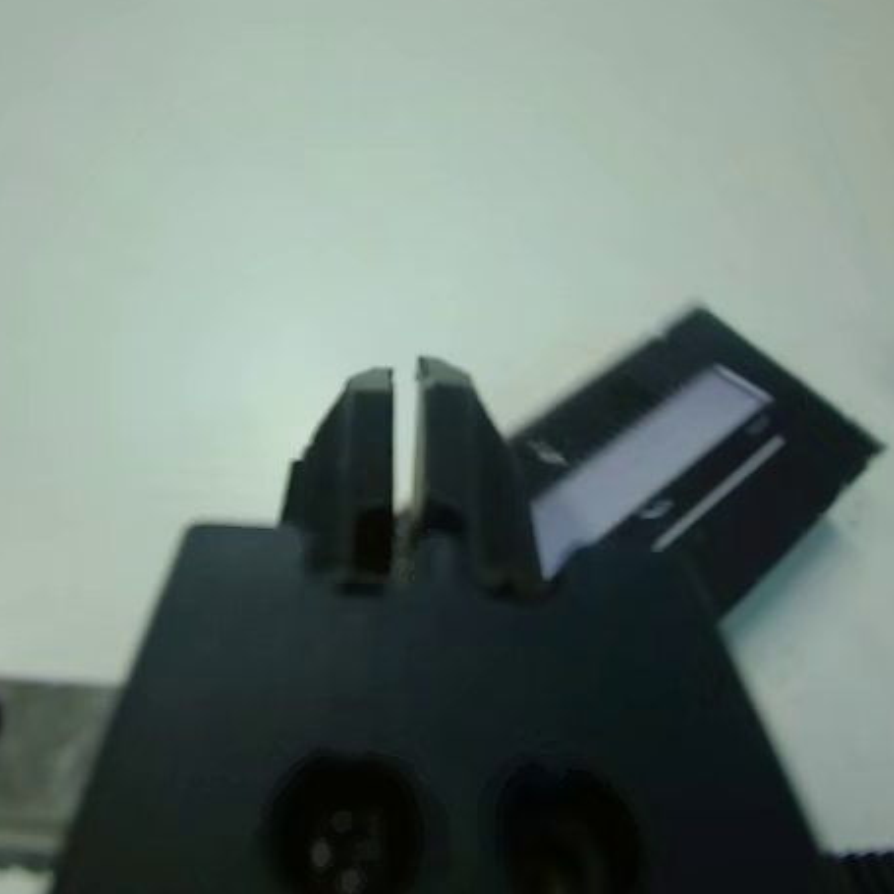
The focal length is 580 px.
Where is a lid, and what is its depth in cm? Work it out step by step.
Pixel: (694, 456)
Edge pixels: (585, 382), (772, 568)
Size in pixels = sqrt((772 - 585)^2 + (568 - 382)^2) = 264 px
Actual size: about 5.8 cm
Depth = focal length * actual size / size in pixels = 580 * 5.8 / 264 = 12.7 cm
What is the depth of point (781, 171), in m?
0.227
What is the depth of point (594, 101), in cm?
25.7
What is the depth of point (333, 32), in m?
0.285
